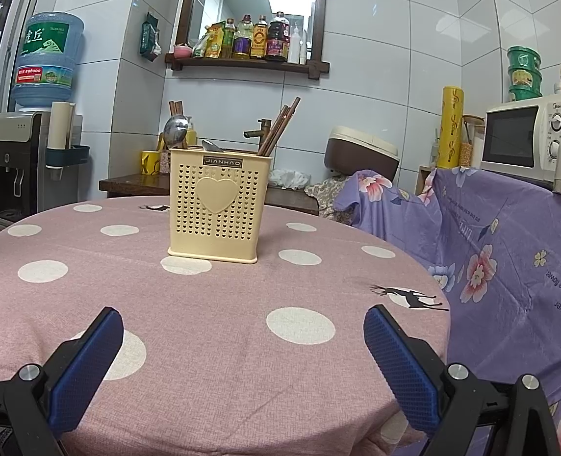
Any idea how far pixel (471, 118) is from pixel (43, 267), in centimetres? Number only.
140.7

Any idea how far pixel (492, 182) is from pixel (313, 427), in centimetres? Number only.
85.6

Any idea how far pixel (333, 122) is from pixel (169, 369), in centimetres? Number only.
129.0

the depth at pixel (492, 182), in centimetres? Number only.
72.0

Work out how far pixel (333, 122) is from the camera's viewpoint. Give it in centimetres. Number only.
130.5

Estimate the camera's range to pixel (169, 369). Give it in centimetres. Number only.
20.3

